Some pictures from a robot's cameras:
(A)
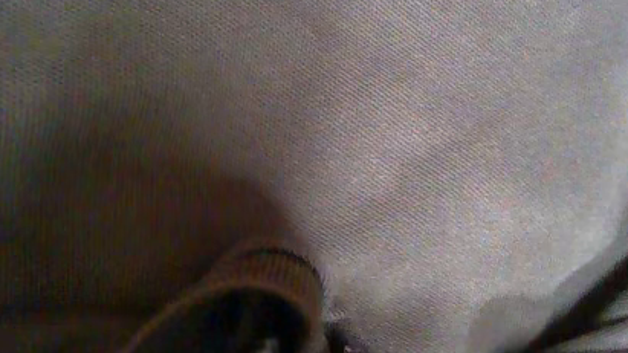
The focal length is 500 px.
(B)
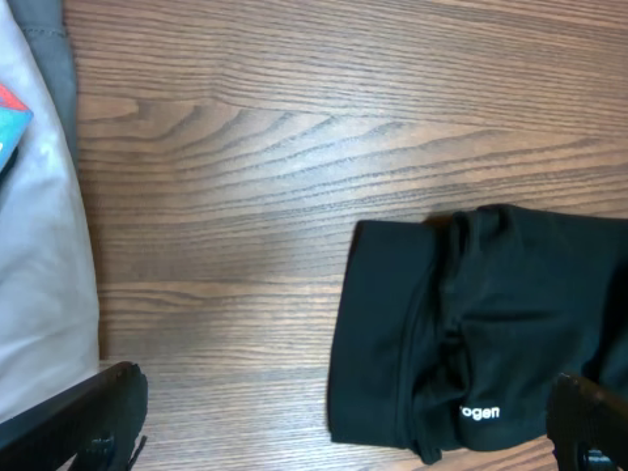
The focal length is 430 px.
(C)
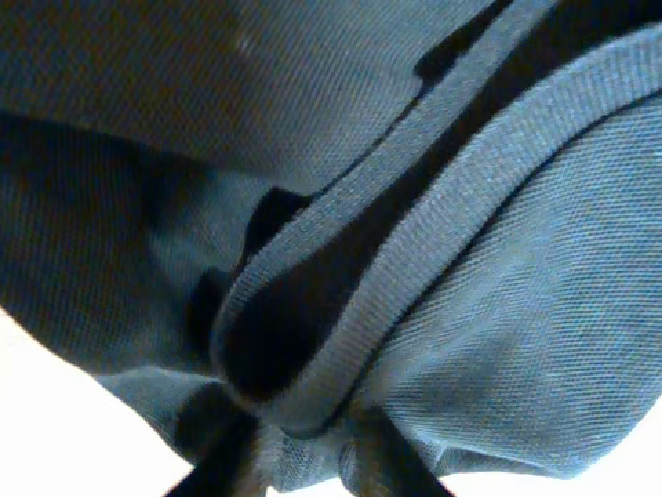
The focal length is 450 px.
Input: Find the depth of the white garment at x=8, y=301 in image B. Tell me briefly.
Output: Estimated at 23.7 centimetres.
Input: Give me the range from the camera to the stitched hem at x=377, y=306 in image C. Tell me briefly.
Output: Maybe 8.6 centimetres.
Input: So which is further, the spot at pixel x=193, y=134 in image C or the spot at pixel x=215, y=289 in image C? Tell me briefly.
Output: The spot at pixel x=215, y=289 in image C, I'd say.
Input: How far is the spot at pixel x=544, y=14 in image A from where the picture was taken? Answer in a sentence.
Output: I'd estimate 12.5 centimetres.
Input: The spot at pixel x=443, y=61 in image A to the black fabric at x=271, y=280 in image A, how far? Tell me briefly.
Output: Straight line: 6.7 centimetres.
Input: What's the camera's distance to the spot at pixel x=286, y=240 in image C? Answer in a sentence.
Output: The camera is 8.8 centimetres from the spot at pixel x=286, y=240 in image C.
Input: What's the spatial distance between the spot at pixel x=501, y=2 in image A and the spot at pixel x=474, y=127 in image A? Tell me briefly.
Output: Close to 3.1 centimetres.
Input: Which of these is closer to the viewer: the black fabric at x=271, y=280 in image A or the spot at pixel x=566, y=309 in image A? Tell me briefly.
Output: the black fabric at x=271, y=280 in image A
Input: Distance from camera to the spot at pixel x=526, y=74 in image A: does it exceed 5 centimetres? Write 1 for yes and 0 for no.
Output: 1
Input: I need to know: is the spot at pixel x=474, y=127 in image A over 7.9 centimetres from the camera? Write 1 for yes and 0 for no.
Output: 1
